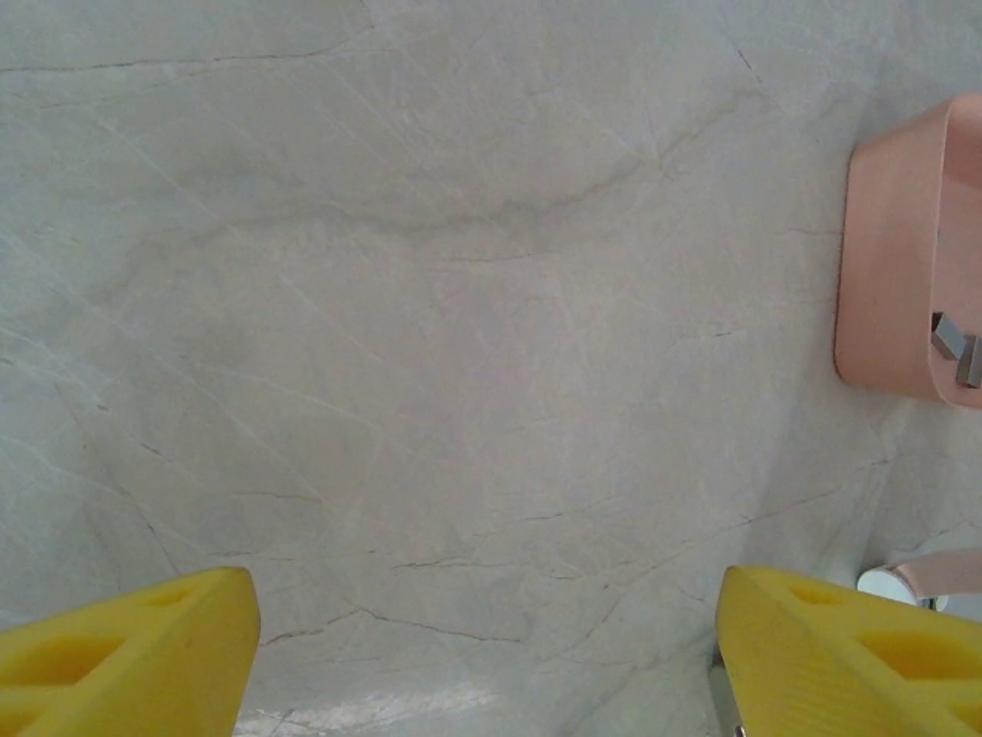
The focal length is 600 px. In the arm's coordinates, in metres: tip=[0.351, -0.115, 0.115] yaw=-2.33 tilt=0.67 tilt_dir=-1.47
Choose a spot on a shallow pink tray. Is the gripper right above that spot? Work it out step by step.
Shallow pink tray: pixel (912, 244)
Spot straight below the gripper: (336, 500)
Gap right in the image: about 0.223 m
Gap up in the image: about 0.090 m
Image right, in the arm's axes = (cos(yaw), sin(yaw)) = (cos(-2.33), sin(-2.33)) = (-0.688, -0.725)
Image up, in the arm's axes = (-sin(yaw), cos(yaw)) = (0.725, -0.688)
Move = gap right * image right + gap up * image up = 0.223 * (-0.688, -0.725) + 0.090 * (0.725, -0.688) = (-0.088, -0.224) m
New position = tip + move = (0.351, -0.115) + (-0.088, -0.224) = (0.263, -0.339) m
Length of the move = sqrt((-0.088)^2 + (-0.224)^2) = 0.241 m
Lined up (within 0.02 m)? 0.241 >= 0.02, so no
